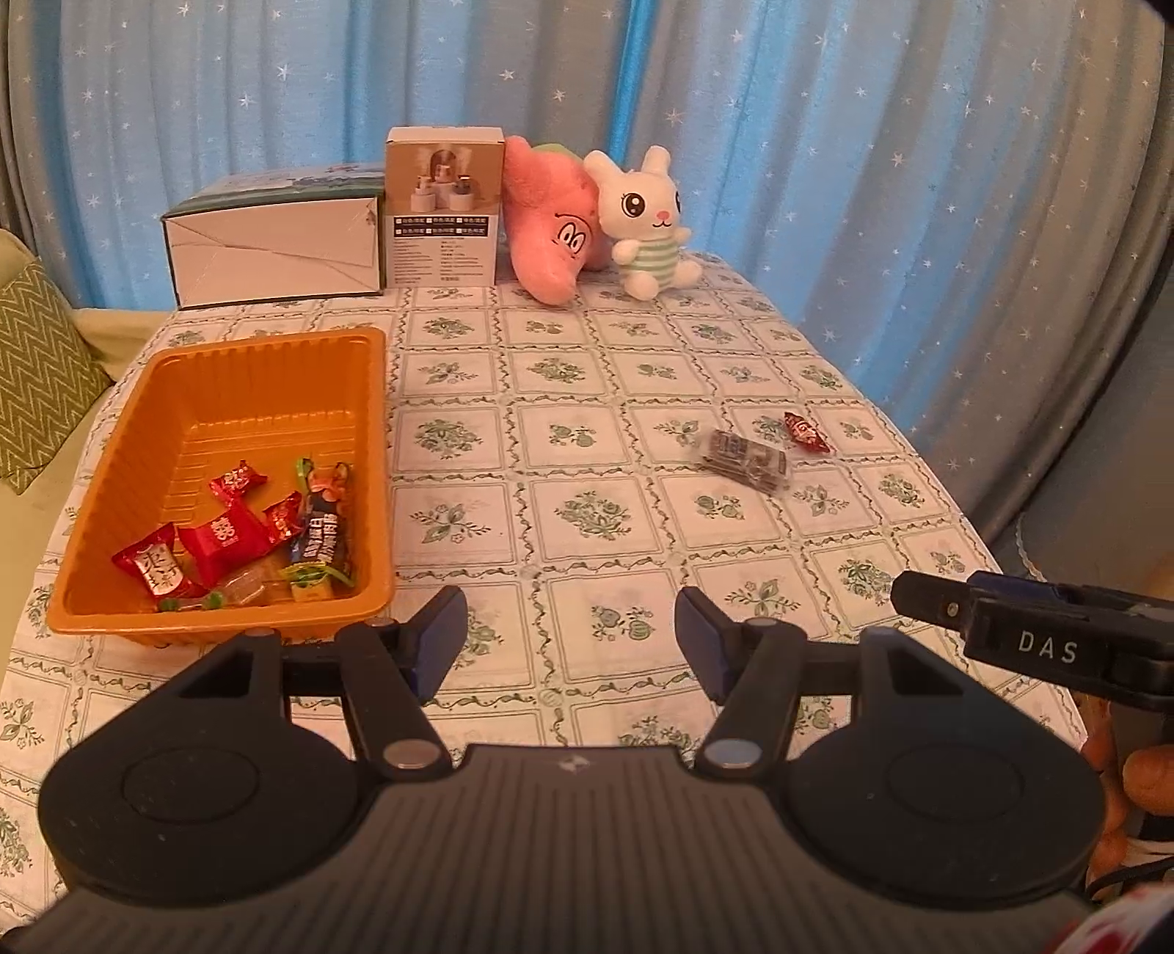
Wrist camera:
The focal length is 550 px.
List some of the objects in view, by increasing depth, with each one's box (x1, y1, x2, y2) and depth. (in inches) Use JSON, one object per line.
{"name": "red candy packet", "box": [112, 523, 207, 602], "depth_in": 10.2}
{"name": "clear plastic package", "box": [159, 551, 293, 612], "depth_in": 11.6}
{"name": "red candy packet", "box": [178, 498, 273, 587], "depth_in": 11.8}
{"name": "black snack package", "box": [285, 458, 351, 600], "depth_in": 12.0}
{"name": "red candy packet", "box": [263, 492, 305, 547], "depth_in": 12.5}
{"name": "red candy packet", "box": [208, 459, 267, 506], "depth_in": 13.4}
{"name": "orange plastic basket", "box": [48, 328, 393, 644], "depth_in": 15.4}
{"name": "red candy packet", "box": [784, 412, 832, 453], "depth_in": 18.8}
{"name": "white cardboard box", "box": [163, 164, 383, 308], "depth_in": 20.1}
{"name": "brown and white box", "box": [384, 127, 504, 286], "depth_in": 21.4}
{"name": "white bunny plush toy", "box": [583, 145, 702, 301], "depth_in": 23.1}
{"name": "pink plush toy", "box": [503, 136, 610, 306], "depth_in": 24.0}

